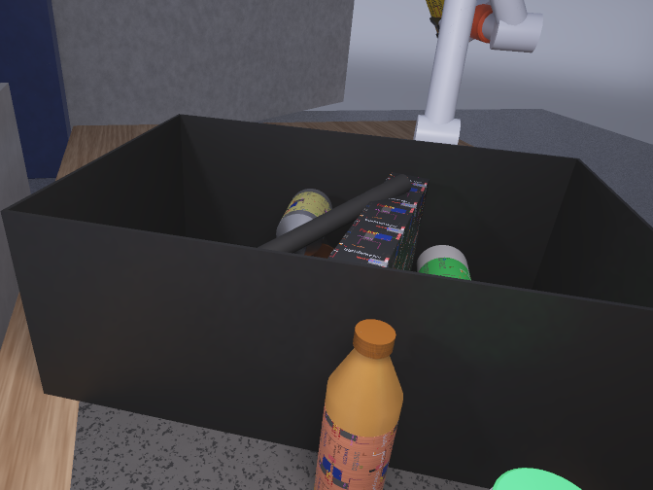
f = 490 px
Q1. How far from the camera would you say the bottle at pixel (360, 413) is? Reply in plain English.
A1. About 36.6 cm.

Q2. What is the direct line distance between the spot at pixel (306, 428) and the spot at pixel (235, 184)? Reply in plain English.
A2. Just about 45.0 cm.

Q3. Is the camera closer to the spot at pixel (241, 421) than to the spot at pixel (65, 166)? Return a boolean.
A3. true

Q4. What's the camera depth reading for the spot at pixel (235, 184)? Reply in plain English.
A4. Close to 80.5 cm.

